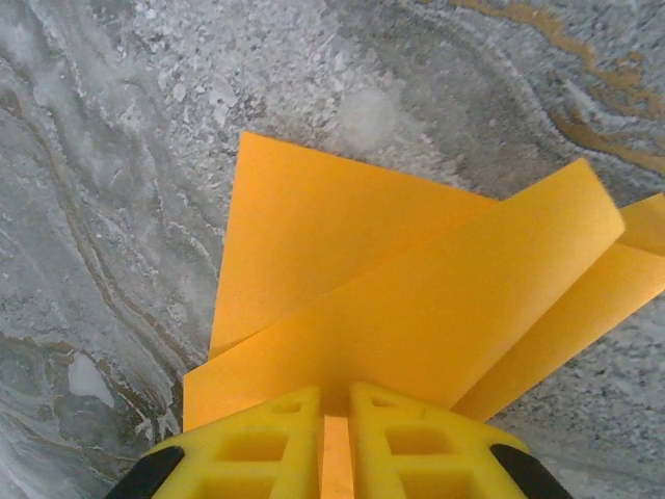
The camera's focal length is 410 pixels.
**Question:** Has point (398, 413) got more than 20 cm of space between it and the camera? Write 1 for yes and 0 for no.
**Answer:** 0

